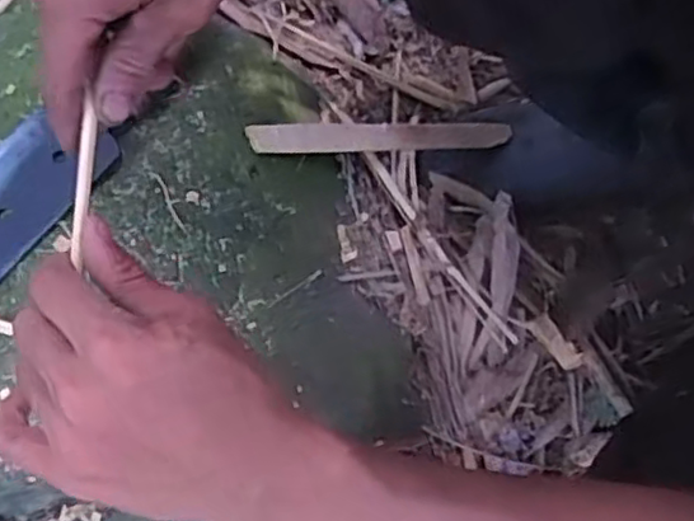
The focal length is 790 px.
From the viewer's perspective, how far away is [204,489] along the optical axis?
0.308m

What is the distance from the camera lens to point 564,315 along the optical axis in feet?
2.145

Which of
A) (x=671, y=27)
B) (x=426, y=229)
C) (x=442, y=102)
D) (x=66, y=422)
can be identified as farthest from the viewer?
(x=442, y=102)

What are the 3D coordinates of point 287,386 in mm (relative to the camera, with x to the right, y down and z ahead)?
(-39, 83, 515)

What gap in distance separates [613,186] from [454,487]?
0.422 metres

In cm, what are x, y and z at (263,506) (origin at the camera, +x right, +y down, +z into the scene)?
(-3.3, 9.7, 30.7)

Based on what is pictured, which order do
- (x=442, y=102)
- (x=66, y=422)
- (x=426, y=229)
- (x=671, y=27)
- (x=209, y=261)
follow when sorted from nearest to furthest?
(x=66, y=422) → (x=671, y=27) → (x=209, y=261) → (x=426, y=229) → (x=442, y=102)

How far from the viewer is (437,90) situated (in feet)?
2.368

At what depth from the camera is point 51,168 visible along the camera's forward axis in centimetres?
51.2

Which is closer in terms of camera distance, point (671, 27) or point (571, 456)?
point (671, 27)

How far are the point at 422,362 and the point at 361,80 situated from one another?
25.6 cm

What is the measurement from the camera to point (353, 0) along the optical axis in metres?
0.745

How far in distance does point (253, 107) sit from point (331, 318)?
0.543 feet

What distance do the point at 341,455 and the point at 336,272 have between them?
0.966 feet

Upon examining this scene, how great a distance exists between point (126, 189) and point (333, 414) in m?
0.204

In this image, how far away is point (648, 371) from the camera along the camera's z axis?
26.91 inches

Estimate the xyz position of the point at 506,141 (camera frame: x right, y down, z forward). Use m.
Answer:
(0.132, -0.099, 0.678)

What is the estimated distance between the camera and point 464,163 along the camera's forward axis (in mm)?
673

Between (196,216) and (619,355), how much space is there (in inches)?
14.42

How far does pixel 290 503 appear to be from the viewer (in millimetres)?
305

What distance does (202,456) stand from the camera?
303 mm

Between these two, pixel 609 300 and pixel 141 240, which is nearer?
pixel 141 240

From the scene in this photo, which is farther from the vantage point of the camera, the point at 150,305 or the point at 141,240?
the point at 141,240
